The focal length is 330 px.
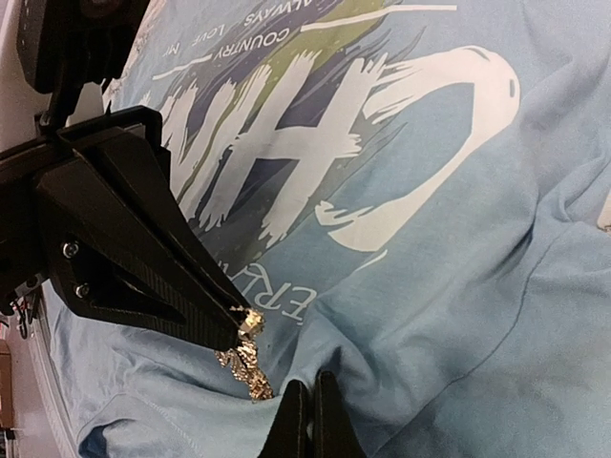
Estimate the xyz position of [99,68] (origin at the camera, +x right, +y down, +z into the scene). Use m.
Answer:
(-0.062, -0.050, 0.082)

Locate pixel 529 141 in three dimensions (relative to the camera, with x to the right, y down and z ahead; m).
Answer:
(0.081, -0.030, 0.093)

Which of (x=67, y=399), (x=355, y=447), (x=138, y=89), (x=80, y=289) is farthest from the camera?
(x=138, y=89)

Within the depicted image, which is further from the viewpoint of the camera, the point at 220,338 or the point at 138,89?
the point at 138,89

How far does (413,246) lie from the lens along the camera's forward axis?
10.9 cm

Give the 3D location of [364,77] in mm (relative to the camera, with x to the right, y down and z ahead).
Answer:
(32, -72, 147)

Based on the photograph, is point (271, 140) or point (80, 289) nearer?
point (80, 289)

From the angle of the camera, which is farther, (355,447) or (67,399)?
(67,399)

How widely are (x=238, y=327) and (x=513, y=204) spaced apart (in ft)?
0.31

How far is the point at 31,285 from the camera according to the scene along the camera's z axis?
0.350 ft

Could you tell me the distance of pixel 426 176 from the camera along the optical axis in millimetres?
120

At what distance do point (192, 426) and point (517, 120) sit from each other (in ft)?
0.67

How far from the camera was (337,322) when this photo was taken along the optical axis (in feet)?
0.38

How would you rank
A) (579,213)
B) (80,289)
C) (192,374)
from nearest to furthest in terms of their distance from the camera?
(579,213) → (80,289) → (192,374)

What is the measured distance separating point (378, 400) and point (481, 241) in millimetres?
64

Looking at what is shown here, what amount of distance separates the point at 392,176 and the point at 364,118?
0.03 m

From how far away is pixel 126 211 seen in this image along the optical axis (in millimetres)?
92

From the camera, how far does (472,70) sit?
11.7 cm

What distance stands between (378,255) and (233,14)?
24.6 centimetres

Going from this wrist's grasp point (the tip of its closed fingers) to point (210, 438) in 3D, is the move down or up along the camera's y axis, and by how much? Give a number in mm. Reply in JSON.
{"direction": "down", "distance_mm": 54}

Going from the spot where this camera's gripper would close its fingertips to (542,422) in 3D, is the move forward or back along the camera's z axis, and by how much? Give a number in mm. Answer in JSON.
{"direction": "back", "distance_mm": 21}

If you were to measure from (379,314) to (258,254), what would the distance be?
0.07 metres

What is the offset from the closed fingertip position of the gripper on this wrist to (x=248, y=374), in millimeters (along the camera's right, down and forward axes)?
(-18, -2, 9)

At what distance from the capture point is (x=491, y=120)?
10.9cm

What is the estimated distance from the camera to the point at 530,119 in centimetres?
9.5

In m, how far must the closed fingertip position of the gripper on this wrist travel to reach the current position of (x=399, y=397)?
0.03

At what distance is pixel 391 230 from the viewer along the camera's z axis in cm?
12.3
